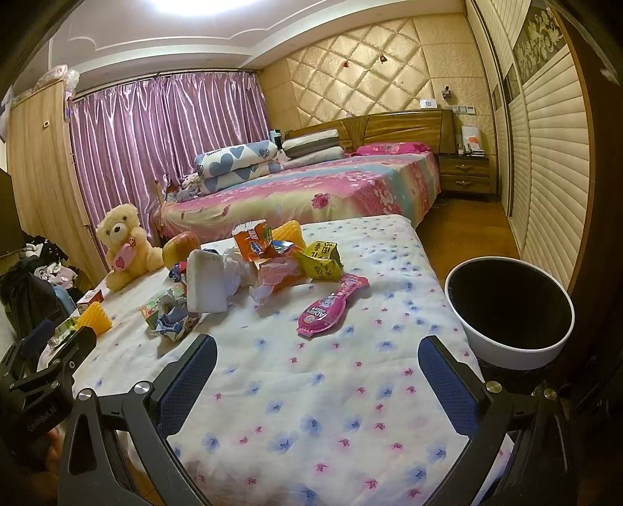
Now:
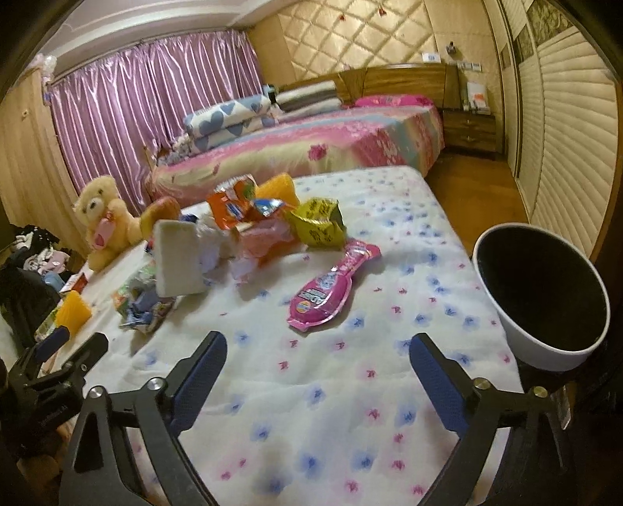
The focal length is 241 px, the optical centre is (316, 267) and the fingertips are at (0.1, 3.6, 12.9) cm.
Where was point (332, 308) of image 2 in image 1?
[331, 320]
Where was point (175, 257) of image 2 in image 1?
[205, 281]
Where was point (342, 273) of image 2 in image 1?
[339, 296]
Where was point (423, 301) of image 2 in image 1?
[400, 315]
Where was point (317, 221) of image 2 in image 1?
[320, 258]
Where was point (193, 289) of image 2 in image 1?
[218, 307]
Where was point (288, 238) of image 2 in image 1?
[296, 273]
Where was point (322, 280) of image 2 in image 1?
[323, 301]
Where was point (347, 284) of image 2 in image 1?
[342, 304]
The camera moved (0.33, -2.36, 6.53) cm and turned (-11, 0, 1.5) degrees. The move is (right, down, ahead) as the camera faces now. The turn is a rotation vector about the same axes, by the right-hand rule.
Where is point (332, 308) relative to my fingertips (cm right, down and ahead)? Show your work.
In image 1: (331, 320)
Lens distortion: small
With the camera's turn undone = (331, 320) rotated by (11, 0, -1.5) degrees = (331, 273)
Shift in y = 273 - 308 = -35 px
Pixels from centre = 273 - 267 = 6 px
Depth = (focal length · move down - pixels from centre · move ahead) / shift = (241 · (-2.36) - 6 · 6.53) / (-35) = (-568.76 - 39.18) / (-35) = -607.94 / (-35) = 17.4 cm
Right of the camera = (x - centre x) · depth / focal length = (332 - 316) · 17.4 / 241 = 1.2 cm
Down from the camera = (y - centre y) · depth / focal length = (308 - 267) · 17.4 / 241 = 3.0 cm
Offset = (right, down, depth) - fingertips = (1.2, 3.0, 17.4) - (0.1, 3.6, 12.9) = (1.1, -0.6, 4.5) cm
Would the fingertips close on that exact spot? no
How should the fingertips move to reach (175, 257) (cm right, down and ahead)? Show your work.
In image 1: (205, 281)
Lens distortion: too large to triangulate
Depth by eye ≈ 22.5 cm
Right of the camera ≈ -15.0 cm
Down from the camera ≈ -1.1 cm
Offset = (right, down, depth) - fingertips = (-15.0, -1.1, 22.5) - (0.1, 3.6, 12.9) = (-15.1, -4.7, 9.6) cm
Would the fingertips close on that exact spot? no
